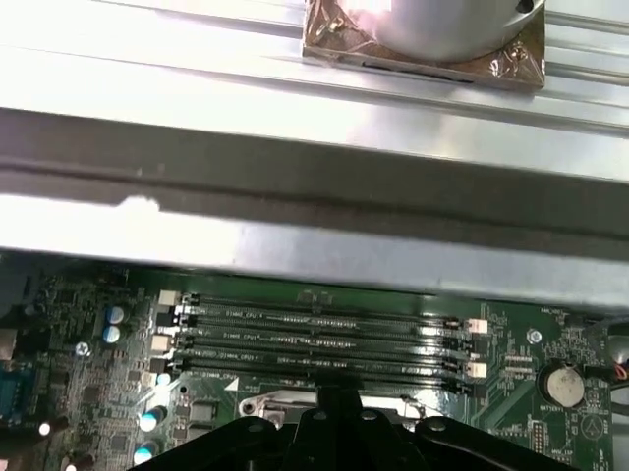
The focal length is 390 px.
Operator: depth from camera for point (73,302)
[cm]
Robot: About 19.3 cm from the camera.
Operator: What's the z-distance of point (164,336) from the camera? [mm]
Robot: Maybe 177 mm.
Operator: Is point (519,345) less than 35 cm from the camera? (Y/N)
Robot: Y
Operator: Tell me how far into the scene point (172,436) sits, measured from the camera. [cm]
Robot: Roughly 18.7 cm from the viewpoint.
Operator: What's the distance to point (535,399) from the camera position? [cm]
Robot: It's roughly 20.5 cm from the lens.
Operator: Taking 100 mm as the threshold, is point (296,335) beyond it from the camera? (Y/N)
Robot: Y
